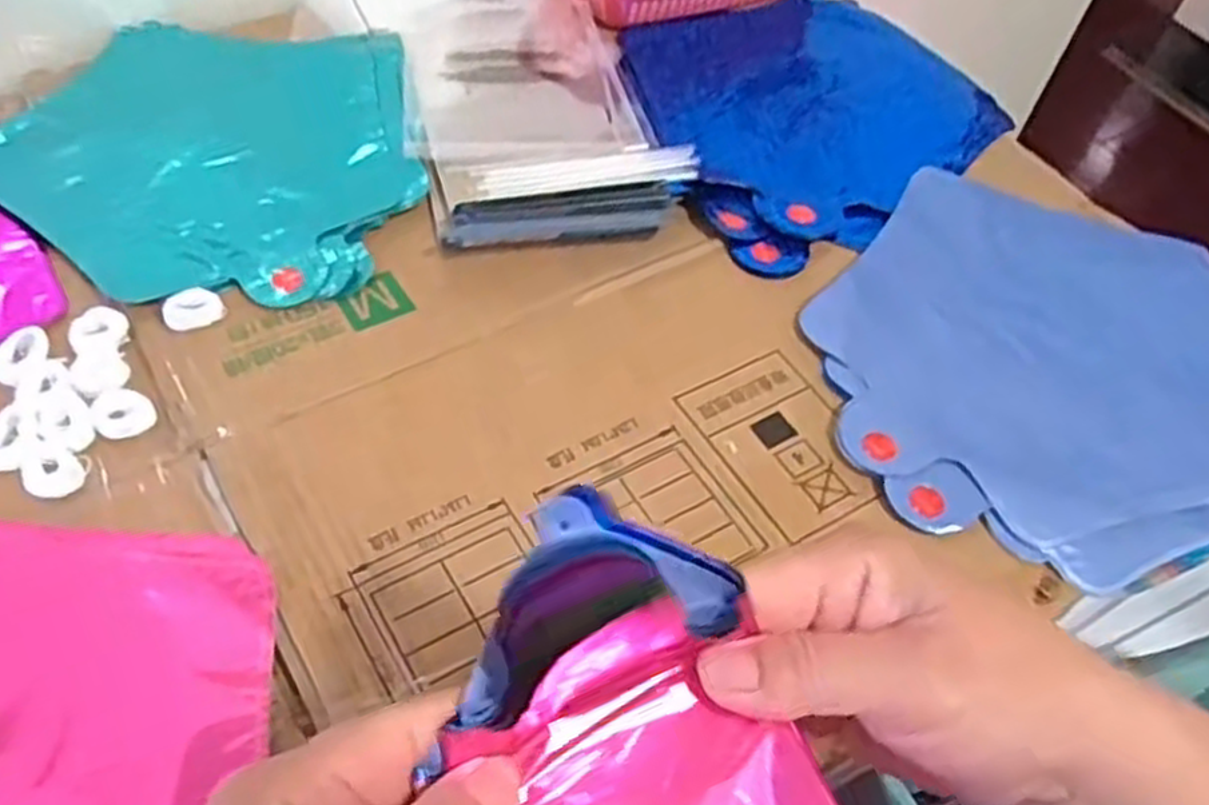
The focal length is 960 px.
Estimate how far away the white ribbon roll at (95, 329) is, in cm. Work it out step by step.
Edges: (69, 329), (129, 329)
Physical span ≈ 2.9 cm
Apparent span = 129 - 69 = 60 px
Distance = focal length * physical span / apparent span = 960 * 2.9 / 60 = 46.4 cm
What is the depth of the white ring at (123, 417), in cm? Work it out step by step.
Edges: (90, 414), (157, 414)
Physical span ≈ 3.0 cm
Apparent span = 157 - 90 = 67 px
Distance = focal length * physical span / apparent span = 960 * 3.0 / 67 = 43.0 cm
